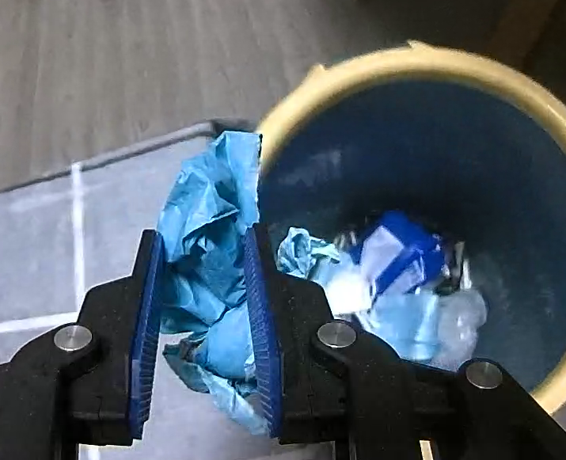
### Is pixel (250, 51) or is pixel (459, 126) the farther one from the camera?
Pixel (250, 51)

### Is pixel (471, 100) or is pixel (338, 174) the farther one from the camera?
Pixel (338, 174)

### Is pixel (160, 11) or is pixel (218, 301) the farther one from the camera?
Pixel (160, 11)

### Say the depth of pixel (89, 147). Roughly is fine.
63 cm

